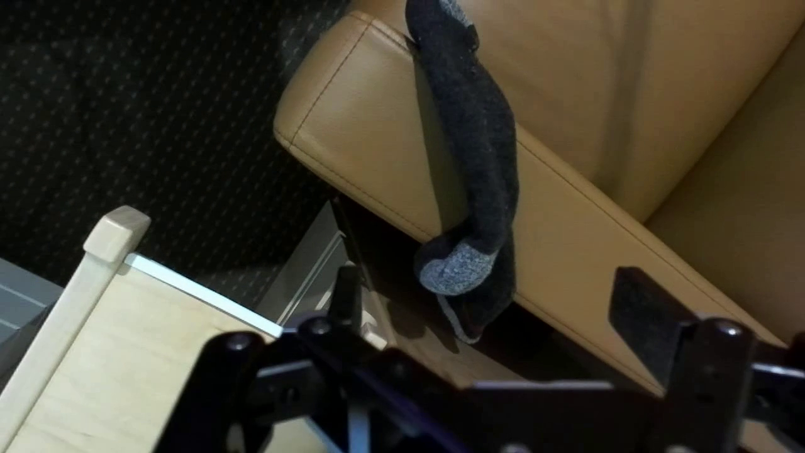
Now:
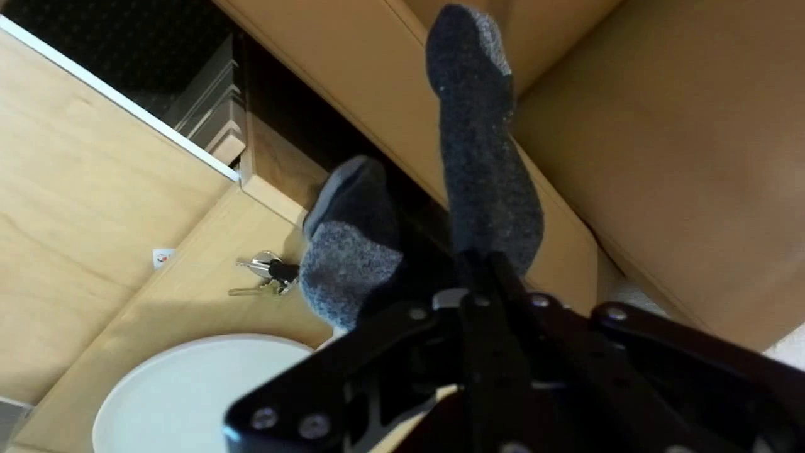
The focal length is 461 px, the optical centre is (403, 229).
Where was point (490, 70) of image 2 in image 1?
moved
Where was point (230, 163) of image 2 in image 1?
hidden
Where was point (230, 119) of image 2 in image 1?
[363, 310]
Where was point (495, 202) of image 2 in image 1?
moved
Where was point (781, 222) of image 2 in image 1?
out of view
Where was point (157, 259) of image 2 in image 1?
out of view
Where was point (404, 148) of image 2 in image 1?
[573, 316]
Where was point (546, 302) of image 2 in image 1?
on the gripper
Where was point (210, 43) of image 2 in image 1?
[307, 211]
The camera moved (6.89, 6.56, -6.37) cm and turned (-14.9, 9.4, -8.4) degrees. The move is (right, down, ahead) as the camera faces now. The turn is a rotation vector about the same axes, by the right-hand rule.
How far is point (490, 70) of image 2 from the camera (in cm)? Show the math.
Match in image 1: it moved, so can't triangulate
Depth ≈ 18.4 cm
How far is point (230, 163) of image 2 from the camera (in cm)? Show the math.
Match in image 1: hidden, so can't triangulate
Depth ≈ 45.0 cm
